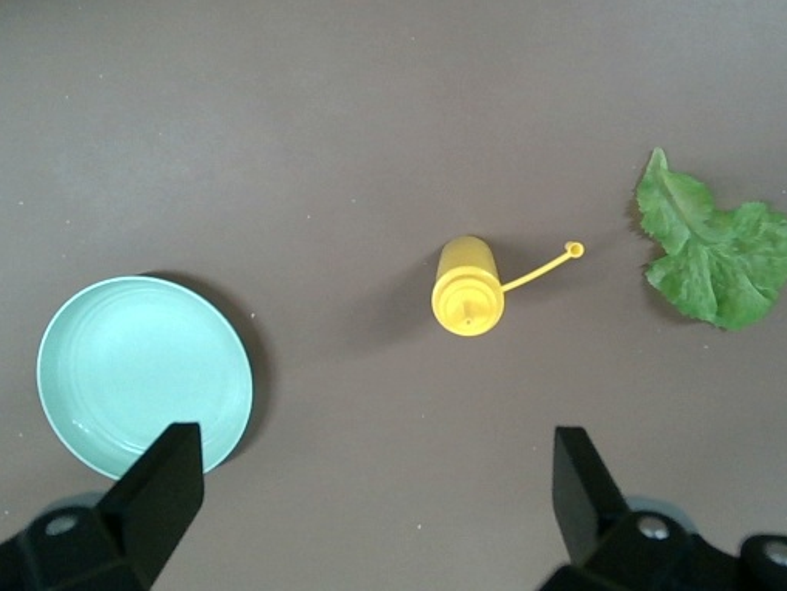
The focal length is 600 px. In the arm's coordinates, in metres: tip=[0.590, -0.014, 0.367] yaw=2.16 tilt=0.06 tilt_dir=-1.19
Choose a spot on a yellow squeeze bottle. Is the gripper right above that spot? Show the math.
Yellow squeeze bottle: at (469, 293)
Where the gripper would land: (433, 246)
Gap right in the picture ~ 0.028 m
Gap up in the picture ~ -0.008 m
Picture right, in the arm's axes = (cos(yaw), sin(yaw)) = (cos(2.16), sin(2.16)) = (-0.556, 0.831)
Picture up, in the arm's axes = (-sin(yaw), cos(yaw)) = (-0.831, -0.556)
Move = gap right * picture right + gap up * picture up = 0.028 * (-0.556, 0.831) + (-0.008) * (-0.831, -0.556) = (-0.009, 0.028) m
Goal = tip + move = (0.590, -0.014) + (-0.009, 0.028) = (0.581, 0.014) m
Distance to move = sqrt((-0.009)**2 + 0.028**2) = 0.029 m
Lined up (within 0.02 m)? 0.029 >= 0.02, so no
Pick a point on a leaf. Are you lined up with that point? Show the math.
Leaf: at (725, 265)
Where the gripper would land: (433, 246)
Gap right in the picture ~ 0.252 m
Gap up in the picture ~ -0.016 m
Picture right, in the arm's axes = (cos(yaw), sin(yaw)) = (cos(2.16), sin(2.16)) = (-0.556, 0.831)
Picture up, in the arm's axes = (-sin(yaw), cos(yaw)) = (-0.831, -0.556)
Move = gap right * picture right + gap up * picture up = 0.252 * (-0.556, 0.831) + (-0.016) * (-0.831, -0.556) = (-0.127, 0.218) m
Goal = tip + move = (0.590, -0.014) + (-0.127, 0.218) = (0.463, 0.204) m
Distance to move = sqrt((-0.127)**2 + 0.218**2) = 0.252 m
Lined up (within 0.02 m)? 0.252 >= 0.02, so no
